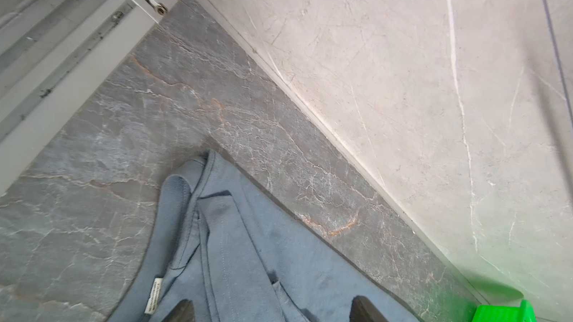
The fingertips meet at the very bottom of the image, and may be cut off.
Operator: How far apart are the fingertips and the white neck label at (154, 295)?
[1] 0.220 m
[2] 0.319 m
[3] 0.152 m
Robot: 3
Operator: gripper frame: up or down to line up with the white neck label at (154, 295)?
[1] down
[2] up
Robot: 1
